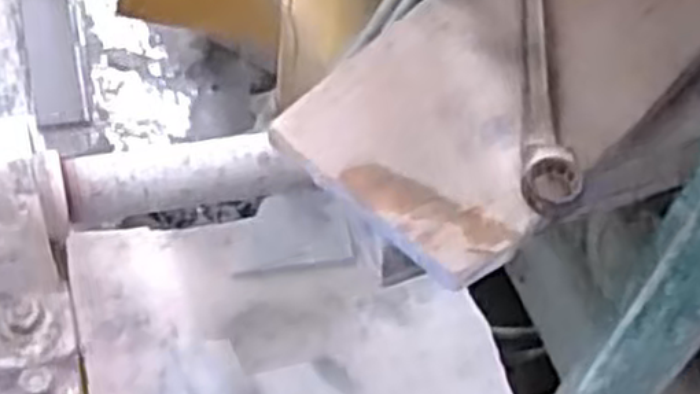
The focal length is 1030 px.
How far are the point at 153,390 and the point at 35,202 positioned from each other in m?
0.251

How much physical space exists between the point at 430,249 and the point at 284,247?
0.433m

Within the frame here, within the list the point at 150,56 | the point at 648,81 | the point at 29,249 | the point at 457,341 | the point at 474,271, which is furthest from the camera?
the point at 150,56

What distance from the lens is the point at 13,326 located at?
0.579 m

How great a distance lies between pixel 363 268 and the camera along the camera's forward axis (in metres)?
0.866

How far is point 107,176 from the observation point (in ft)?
1.989

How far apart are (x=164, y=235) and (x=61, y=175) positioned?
0.294m

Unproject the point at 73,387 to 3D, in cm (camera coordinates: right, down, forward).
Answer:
(-15.9, 11.0, 58.5)

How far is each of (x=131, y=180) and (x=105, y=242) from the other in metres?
0.256

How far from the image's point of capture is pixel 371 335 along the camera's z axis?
0.828 m

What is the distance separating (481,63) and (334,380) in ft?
1.183

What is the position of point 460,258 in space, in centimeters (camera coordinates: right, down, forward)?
(4.8, 2.7, 45.3)

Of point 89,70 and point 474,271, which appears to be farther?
point 89,70

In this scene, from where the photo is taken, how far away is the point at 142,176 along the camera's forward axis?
0.613 m

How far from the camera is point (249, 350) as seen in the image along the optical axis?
813 mm

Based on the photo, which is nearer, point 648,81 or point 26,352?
point 648,81

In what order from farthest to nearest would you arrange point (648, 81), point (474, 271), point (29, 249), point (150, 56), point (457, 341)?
1. point (150, 56)
2. point (457, 341)
3. point (29, 249)
4. point (648, 81)
5. point (474, 271)

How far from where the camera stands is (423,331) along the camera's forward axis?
0.829 m

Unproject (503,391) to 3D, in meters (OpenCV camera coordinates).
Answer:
(0.115, 0.147, 0.789)

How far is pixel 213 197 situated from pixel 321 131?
0.159 metres

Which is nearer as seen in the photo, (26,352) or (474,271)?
(474,271)

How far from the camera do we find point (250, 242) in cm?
87.3

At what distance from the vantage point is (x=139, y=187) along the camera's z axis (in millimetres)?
614
